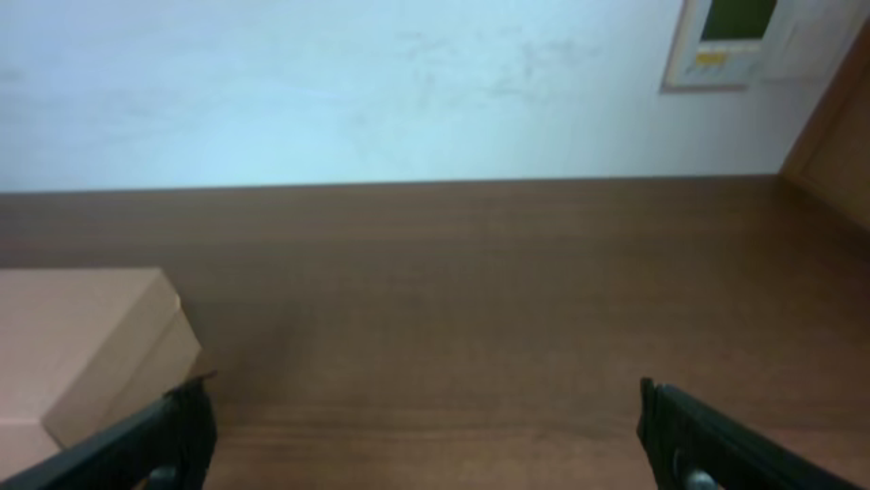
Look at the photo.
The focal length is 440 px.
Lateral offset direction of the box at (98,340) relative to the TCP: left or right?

left

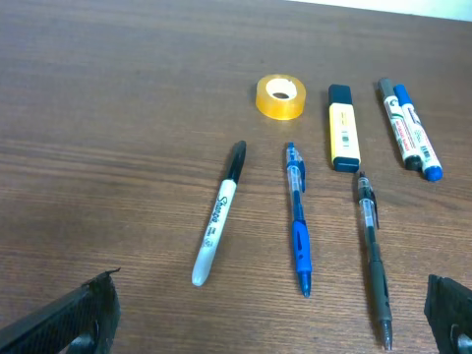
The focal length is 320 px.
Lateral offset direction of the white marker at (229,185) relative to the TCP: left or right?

left

